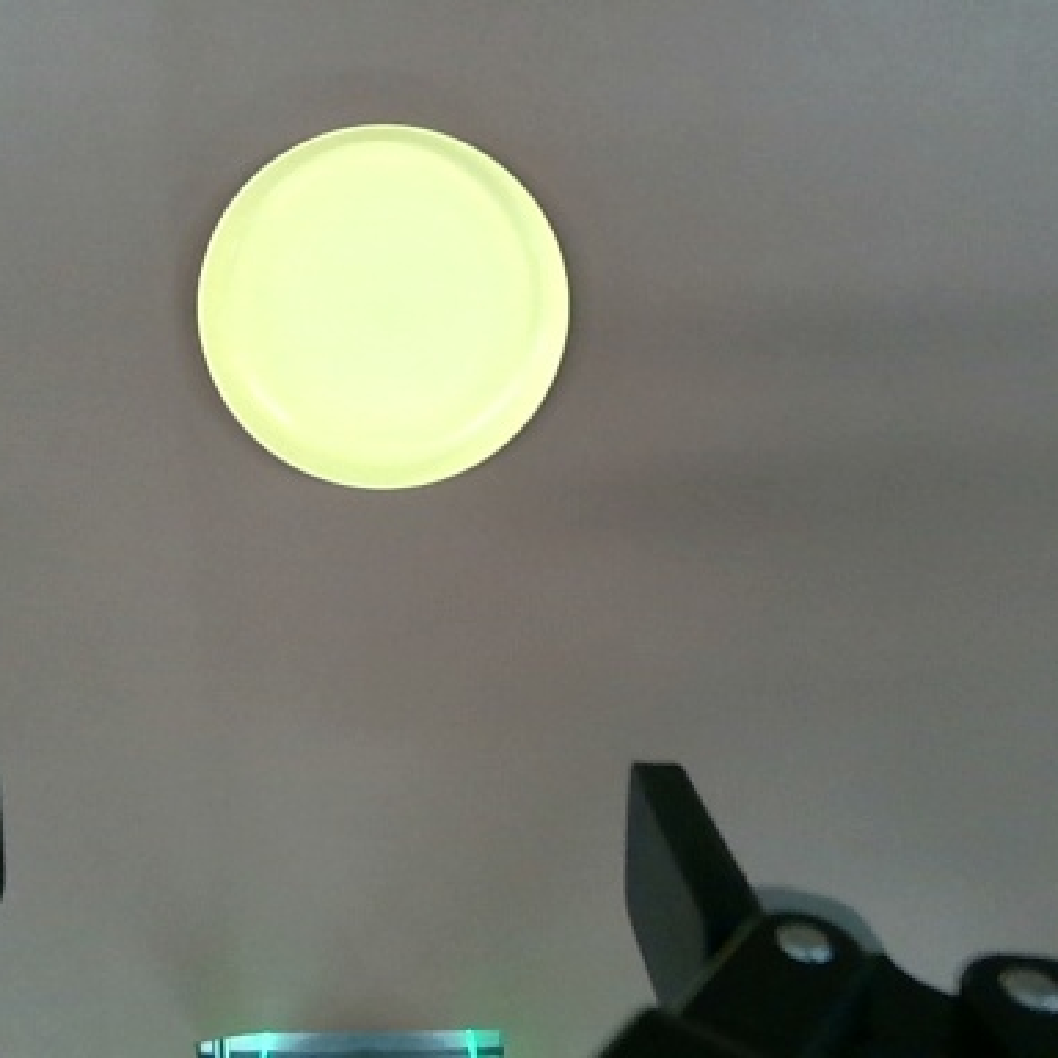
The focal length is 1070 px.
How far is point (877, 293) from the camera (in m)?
0.553
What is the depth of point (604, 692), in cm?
61.1
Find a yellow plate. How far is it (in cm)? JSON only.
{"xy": [384, 271], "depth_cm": 54.4}
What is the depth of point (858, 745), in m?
0.622
